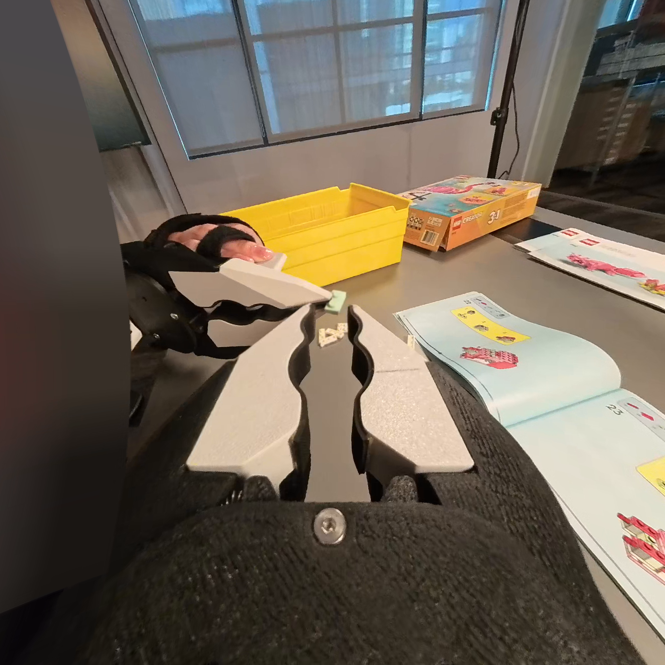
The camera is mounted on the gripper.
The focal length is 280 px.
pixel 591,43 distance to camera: 239.5 cm
